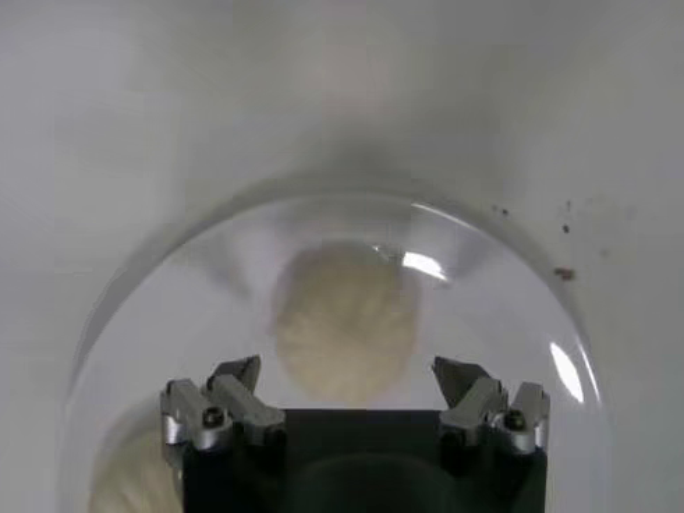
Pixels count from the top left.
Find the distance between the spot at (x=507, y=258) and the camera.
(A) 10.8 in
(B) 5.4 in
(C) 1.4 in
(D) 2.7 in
A
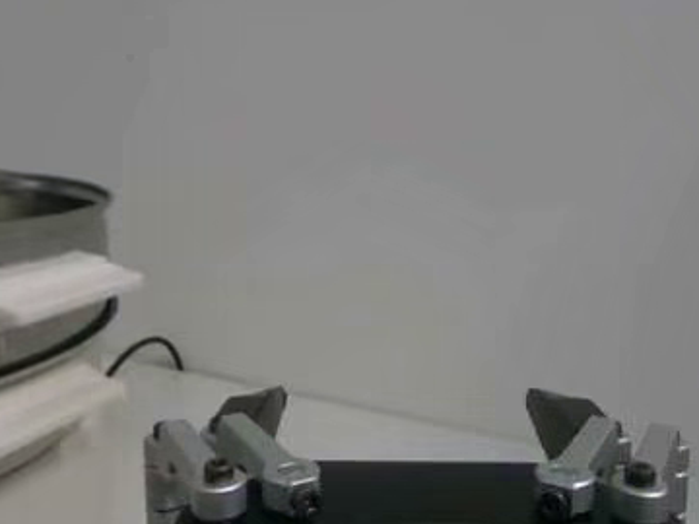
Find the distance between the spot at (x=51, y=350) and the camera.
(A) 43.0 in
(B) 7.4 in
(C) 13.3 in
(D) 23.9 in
C
